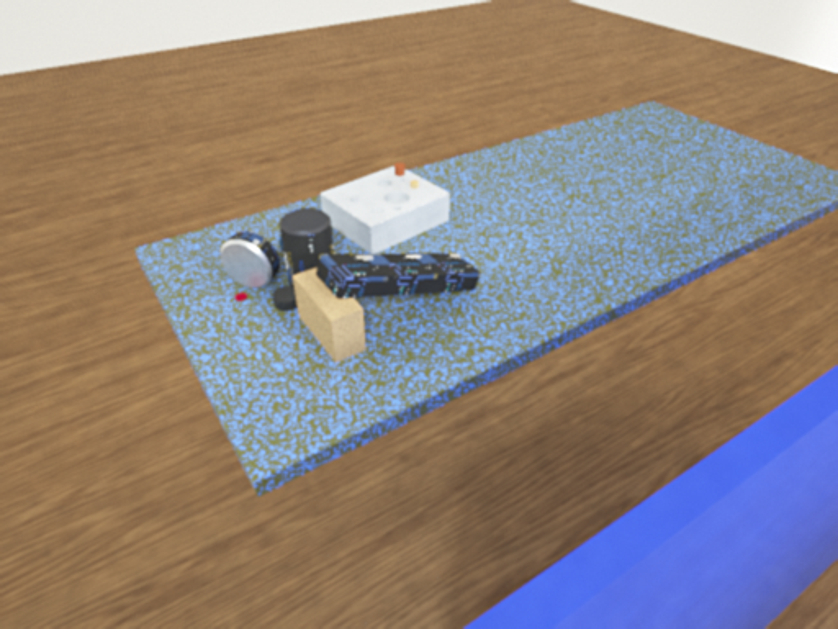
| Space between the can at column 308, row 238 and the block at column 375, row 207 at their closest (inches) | 3.1 |
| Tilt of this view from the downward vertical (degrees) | 51 |
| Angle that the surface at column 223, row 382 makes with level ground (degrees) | 0 |
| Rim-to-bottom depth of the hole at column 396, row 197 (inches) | 0.6 |
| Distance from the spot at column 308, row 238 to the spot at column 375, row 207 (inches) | 7.7 |
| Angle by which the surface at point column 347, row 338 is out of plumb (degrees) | 0 |
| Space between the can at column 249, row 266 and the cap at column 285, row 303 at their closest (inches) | 0.7 |
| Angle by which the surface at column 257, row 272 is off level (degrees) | 90 |
